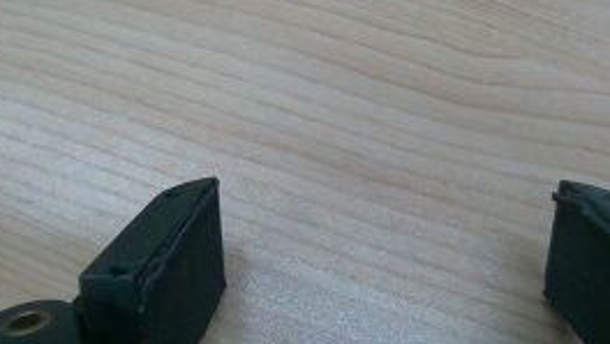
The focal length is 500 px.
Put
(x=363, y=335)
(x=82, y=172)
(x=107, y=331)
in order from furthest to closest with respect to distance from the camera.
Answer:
1. (x=82, y=172)
2. (x=363, y=335)
3. (x=107, y=331)

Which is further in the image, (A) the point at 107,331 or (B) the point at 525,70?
(B) the point at 525,70

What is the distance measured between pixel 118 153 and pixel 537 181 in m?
0.100

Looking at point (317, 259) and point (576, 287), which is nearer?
point (576, 287)

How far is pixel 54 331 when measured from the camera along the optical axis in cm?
6.1

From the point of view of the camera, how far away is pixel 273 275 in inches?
4.20

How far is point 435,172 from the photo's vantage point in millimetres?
117

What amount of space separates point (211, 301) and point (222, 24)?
0.270 ft

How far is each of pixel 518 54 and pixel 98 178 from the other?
0.113 meters

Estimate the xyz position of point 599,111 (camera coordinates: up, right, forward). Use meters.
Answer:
(0.016, 0.076, 0.124)

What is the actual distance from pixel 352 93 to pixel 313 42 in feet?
0.068

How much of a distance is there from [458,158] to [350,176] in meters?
0.027

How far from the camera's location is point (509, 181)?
0.115m

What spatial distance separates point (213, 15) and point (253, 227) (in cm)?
6.8

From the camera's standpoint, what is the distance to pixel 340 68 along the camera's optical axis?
0.441 feet

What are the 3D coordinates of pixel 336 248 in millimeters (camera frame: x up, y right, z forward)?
(-17, 7, 109)

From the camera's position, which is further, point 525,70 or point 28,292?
point 525,70

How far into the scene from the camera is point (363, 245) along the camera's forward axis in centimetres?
10.9

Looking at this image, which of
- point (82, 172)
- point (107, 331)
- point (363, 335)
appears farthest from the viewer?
point (82, 172)

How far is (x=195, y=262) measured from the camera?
78 millimetres

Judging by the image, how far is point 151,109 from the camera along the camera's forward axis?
0.130 metres

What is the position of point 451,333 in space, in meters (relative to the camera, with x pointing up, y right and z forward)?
(-0.033, 0.030, 0.099)

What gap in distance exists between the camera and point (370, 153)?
12.0 centimetres
